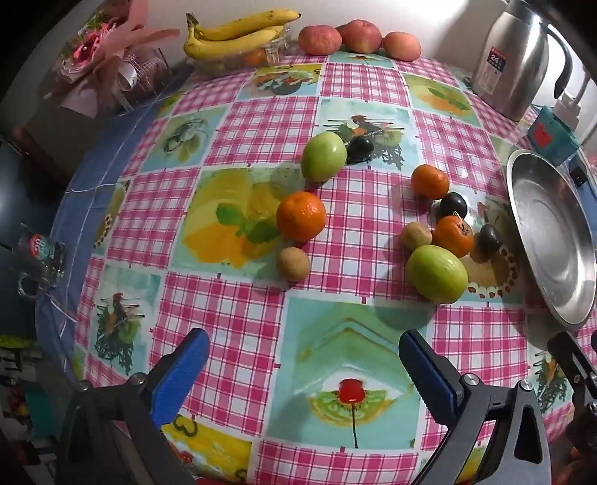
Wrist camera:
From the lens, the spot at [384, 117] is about 22.7cm away.
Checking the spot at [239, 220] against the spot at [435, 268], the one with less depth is the spot at [435, 268].
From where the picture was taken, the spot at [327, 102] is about 24.2cm away.
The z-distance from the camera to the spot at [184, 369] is 7.9cm.
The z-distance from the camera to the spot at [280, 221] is 17.2cm.
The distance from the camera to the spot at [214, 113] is 26.2cm.
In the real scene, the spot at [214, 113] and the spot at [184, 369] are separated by 32.7cm, point to point.
